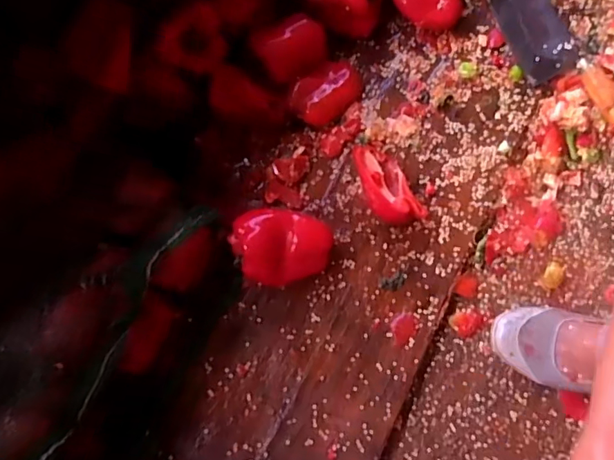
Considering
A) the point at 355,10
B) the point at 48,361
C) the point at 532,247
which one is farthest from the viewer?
the point at 355,10

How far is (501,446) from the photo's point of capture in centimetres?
57.0

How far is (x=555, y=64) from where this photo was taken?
62.7 centimetres

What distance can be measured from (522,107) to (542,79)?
49 millimetres

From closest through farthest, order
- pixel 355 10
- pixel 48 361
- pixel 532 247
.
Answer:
pixel 48 361, pixel 532 247, pixel 355 10

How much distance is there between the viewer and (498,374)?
58.8 cm

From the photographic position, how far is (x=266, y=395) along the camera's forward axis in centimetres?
63.8

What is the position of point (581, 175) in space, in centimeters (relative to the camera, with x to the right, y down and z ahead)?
(36.3, -7.2, 60.9)

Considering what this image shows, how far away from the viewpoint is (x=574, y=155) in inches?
24.07

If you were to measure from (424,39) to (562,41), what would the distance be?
19.0cm

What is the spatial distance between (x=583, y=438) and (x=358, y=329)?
0.403 metres

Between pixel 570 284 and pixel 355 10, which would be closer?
pixel 570 284

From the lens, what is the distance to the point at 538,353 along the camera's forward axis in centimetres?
54.9

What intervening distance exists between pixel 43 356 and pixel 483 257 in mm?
482

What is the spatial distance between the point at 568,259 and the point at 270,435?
42.7 centimetres

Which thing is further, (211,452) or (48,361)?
(211,452)

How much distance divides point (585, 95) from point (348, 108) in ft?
1.058

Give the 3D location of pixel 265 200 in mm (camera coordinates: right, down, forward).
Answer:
(-48, -38, 676)

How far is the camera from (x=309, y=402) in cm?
61.9

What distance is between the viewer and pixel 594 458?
0.216m

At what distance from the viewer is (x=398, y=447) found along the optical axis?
1.973ft

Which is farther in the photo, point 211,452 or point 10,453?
point 211,452

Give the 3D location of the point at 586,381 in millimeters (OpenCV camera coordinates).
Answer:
(319, 175, 527)
